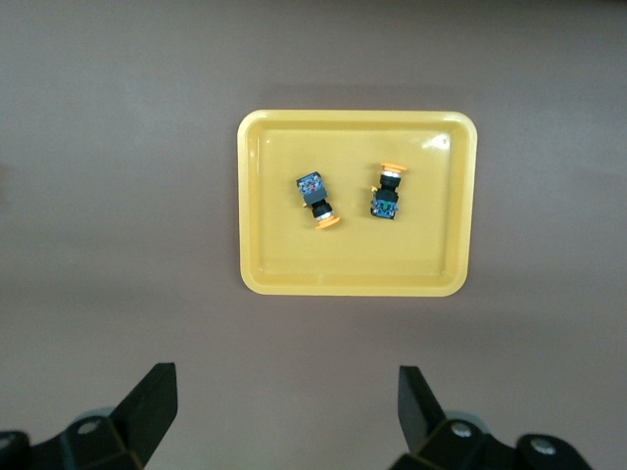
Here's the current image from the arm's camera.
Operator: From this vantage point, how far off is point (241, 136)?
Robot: 0.523 metres
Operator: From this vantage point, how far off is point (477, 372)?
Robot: 0.601 metres
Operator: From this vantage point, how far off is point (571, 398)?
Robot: 0.605 metres
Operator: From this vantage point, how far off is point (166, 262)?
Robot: 0.583 metres
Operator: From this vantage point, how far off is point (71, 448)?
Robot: 0.098 metres
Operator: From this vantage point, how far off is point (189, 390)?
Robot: 0.615 metres
